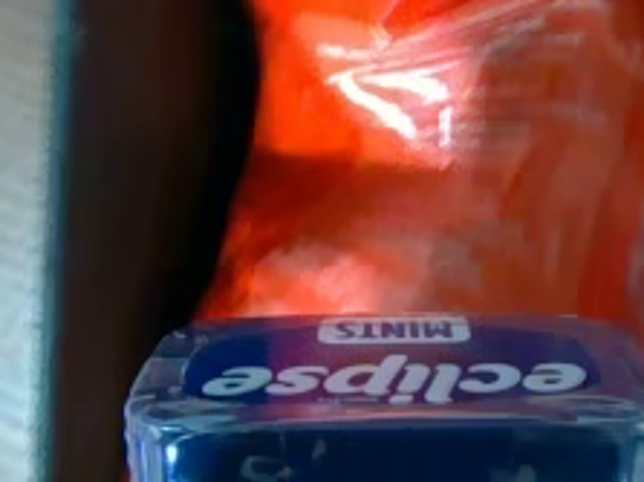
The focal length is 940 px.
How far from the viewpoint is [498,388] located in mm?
69

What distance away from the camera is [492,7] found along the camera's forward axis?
11.0 cm

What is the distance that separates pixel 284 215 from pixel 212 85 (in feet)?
0.073

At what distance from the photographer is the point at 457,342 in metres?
0.077

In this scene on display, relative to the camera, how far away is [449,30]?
11.1 centimetres

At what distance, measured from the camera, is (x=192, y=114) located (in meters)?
0.129

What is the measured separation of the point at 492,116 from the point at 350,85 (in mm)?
18

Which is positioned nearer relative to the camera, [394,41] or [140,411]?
[140,411]

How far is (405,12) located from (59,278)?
0.168 ft

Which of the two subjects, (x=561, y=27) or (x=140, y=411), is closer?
(x=140, y=411)

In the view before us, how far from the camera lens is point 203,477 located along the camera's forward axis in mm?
67

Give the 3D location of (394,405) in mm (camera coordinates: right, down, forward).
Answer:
(5, 12, 67)

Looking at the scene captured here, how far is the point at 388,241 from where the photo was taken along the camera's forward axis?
0.387ft

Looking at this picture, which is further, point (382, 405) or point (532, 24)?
point (532, 24)

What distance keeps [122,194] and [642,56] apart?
65 millimetres

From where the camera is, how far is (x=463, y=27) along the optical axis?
0.111m

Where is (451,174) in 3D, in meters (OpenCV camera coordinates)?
(0.016, -0.008, 0.114)

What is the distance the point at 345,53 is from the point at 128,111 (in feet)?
0.089

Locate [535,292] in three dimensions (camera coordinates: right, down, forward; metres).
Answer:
(0.026, 0.006, 0.113)

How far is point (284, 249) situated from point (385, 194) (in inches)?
0.63

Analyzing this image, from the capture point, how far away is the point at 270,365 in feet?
0.244
